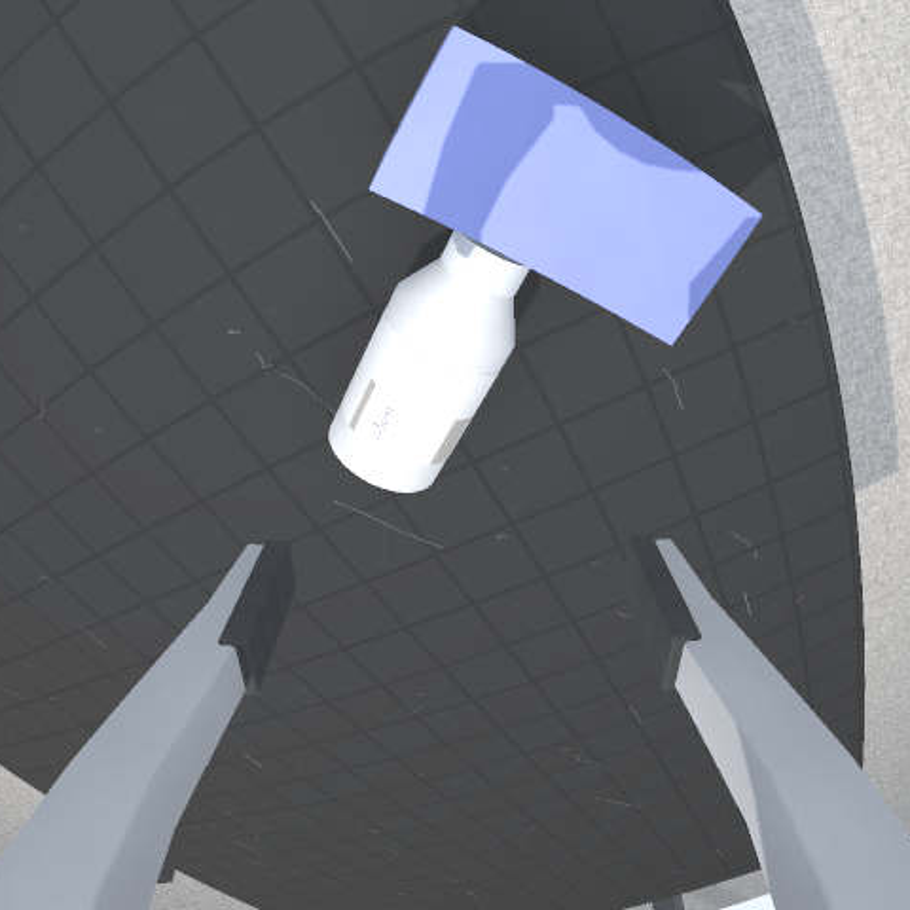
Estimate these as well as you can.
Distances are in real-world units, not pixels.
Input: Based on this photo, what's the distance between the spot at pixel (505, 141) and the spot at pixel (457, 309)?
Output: Approximately 66 millimetres
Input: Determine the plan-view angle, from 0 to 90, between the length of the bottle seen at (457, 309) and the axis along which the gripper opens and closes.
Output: Approximately 63°
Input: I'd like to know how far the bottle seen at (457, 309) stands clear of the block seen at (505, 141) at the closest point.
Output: Approximately 8 millimetres
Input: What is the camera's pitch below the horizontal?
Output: Approximately 55°
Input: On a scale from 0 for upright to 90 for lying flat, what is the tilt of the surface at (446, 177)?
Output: Approximately 90°
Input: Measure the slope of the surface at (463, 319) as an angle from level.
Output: Approximately 30°
